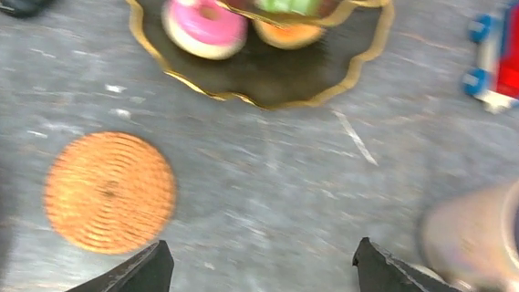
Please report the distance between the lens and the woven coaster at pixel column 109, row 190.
Approximately 13.5 in
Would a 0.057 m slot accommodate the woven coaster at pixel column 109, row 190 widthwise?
No
